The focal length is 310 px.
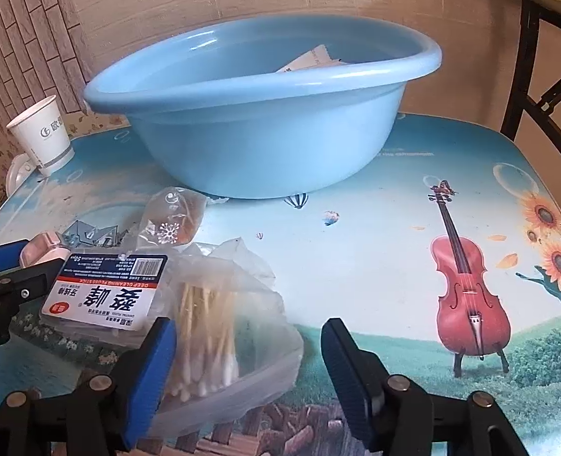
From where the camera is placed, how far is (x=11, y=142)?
91.7 centimetres

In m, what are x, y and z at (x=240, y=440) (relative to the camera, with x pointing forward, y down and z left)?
(0.102, 0.086, 0.014)

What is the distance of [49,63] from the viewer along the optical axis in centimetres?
65.0

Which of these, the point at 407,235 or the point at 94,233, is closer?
the point at 407,235

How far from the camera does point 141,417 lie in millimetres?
67

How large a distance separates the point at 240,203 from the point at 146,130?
0.260ft

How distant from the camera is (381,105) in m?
0.154

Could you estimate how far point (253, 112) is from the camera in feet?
0.421

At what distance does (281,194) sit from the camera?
0.630 ft

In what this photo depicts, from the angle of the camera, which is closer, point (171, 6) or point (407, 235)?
point (407, 235)

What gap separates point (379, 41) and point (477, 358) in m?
0.246

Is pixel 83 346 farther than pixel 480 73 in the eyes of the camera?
No

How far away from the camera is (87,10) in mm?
535

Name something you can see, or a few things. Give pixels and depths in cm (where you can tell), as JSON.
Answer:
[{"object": "clear snack packet", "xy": [170, 220]}, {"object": "blue basin", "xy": [262, 110], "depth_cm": 12.8}]

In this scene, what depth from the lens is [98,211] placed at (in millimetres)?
219

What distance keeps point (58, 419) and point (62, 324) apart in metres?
0.085

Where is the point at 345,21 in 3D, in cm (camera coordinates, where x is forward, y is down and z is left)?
(24.6, -20.2, -6.9)

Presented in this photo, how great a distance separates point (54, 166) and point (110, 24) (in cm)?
56.5
